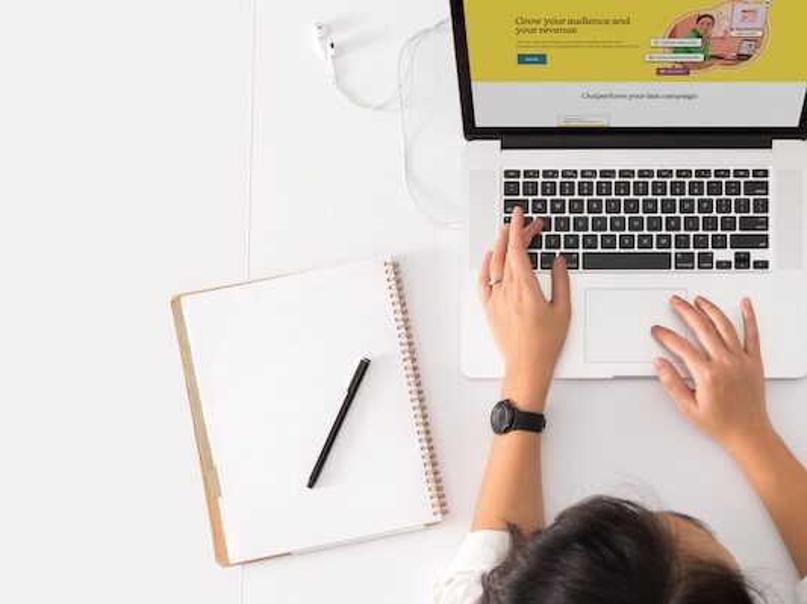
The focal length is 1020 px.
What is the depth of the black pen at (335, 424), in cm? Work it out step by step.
Edge pixels: (367, 358), (309, 488)
Actual size across the line of sight ~ 13.9 cm
Size in pixels = sqrt((367 - 309)**2 + (488 - 358)**2) = 142 px
Depth = focal length * actual size / size in pixels = 1020 * 13.9 / 142 = 99.8 cm
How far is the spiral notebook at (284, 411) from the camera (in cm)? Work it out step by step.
Edge pixels: (282, 275), (333, 546)
Actual size across the line of sight ~ 27.0 cm
Size in pixels = sqrt((333 - 282)**2 + (546 - 275)**2) = 276 px
Depth = focal length * actual size / size in pixels = 1020 * 27.0 / 276 = 99.8 cm
